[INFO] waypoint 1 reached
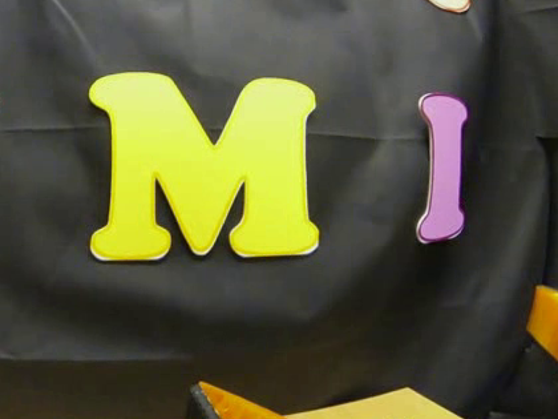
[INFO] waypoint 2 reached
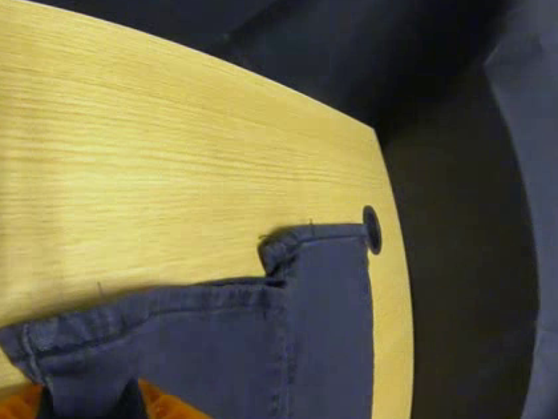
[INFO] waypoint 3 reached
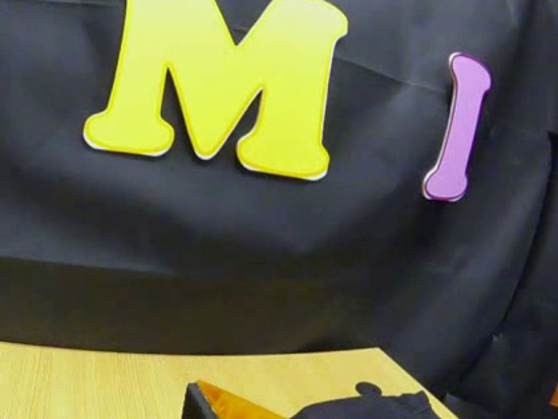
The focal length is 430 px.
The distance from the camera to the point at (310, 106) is 62.1 cm.
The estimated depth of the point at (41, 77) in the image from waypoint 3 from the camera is 43.9 cm.
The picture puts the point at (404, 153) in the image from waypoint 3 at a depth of 71.9 cm.
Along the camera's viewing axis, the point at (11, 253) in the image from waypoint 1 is 53.5 cm out.
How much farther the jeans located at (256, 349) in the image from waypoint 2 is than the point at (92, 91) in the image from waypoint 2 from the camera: 4.9 cm.
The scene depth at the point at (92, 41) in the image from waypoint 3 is 45.9 cm.
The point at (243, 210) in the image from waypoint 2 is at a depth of 25.7 cm.
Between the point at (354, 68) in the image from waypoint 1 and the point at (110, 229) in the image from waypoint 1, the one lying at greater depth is the point at (354, 68) in the image from waypoint 1.
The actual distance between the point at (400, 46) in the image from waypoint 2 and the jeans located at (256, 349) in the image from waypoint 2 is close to 55.5 cm.
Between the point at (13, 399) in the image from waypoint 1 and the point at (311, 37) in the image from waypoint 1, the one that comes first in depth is the point at (13, 399) in the image from waypoint 1.
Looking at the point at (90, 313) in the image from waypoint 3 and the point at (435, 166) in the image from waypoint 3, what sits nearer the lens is the point at (90, 313) in the image from waypoint 3.
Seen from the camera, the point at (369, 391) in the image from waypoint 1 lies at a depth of 83.3 cm.
